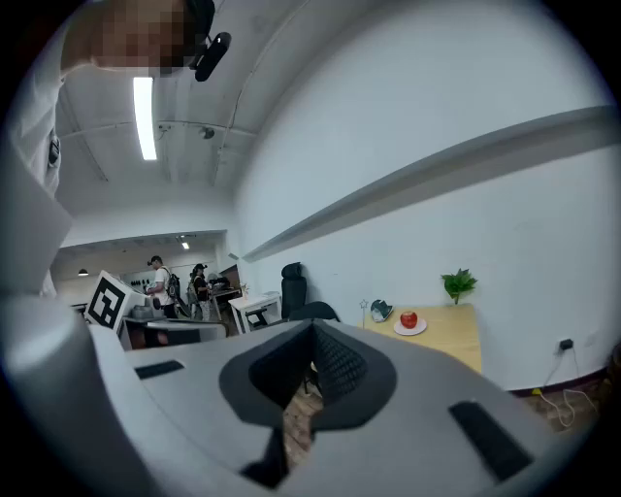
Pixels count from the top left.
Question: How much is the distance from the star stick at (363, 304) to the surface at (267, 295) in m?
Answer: 1.49 m

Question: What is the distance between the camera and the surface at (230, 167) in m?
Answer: 2.52 m

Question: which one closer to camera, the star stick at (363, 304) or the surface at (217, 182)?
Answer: The star stick at (363, 304)

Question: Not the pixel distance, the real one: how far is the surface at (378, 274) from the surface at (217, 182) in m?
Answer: 3.67 m

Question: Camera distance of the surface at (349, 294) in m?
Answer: 1.12 m

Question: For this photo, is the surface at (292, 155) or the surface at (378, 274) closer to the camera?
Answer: The surface at (378, 274)

